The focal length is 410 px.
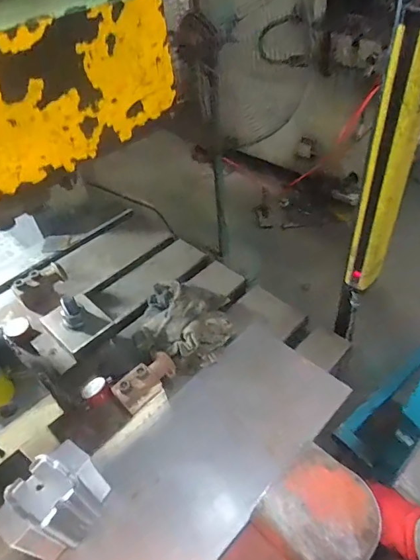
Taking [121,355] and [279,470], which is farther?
[121,355]

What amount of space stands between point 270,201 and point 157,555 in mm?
2122

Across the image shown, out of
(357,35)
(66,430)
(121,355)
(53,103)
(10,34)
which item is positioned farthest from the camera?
(357,35)

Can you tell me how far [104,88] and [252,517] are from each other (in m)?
0.49

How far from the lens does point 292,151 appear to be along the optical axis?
7.956 ft

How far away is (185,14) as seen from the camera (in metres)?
1.28

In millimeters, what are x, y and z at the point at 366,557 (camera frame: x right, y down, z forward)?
(171, 303, 437)

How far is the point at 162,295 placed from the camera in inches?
28.95

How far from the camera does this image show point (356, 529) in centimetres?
45.7

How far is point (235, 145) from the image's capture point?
8.779 ft

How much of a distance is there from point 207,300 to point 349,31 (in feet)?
5.36

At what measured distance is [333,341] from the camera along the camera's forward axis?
0.71 metres

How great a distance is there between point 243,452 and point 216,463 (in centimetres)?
3.9

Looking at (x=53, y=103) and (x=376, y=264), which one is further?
(x=376, y=264)

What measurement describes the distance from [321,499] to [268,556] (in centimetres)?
9.0

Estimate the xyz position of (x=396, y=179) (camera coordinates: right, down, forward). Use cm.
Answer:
(22.0, -11.8, 48.1)

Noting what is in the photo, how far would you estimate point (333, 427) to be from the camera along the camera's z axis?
847 mm

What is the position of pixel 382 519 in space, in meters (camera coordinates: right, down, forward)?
(0.196, 0.273, 0.456)

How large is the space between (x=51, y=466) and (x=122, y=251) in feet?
1.83

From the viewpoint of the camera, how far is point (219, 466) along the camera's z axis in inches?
21.59

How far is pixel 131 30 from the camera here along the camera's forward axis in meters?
0.24

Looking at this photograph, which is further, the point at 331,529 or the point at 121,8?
the point at 331,529

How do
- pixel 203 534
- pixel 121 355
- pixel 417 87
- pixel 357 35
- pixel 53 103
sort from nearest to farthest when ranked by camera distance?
pixel 53 103, pixel 417 87, pixel 203 534, pixel 121 355, pixel 357 35
